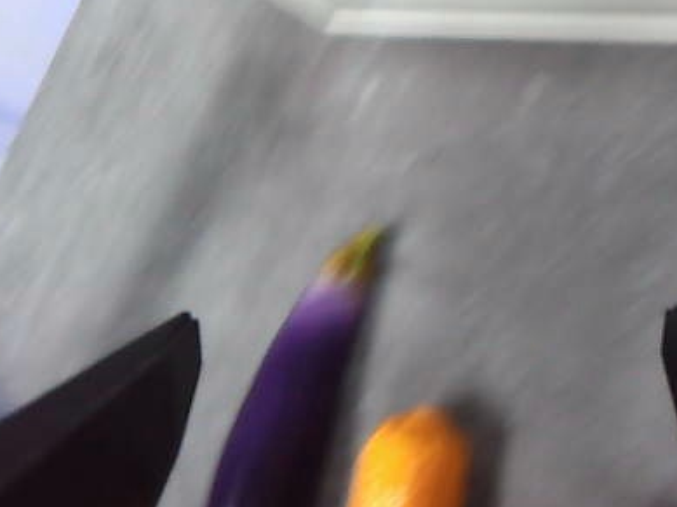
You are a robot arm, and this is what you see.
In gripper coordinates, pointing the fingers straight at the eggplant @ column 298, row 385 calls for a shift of 7 cm left and 18 cm down.
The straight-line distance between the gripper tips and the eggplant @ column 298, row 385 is 29 cm.
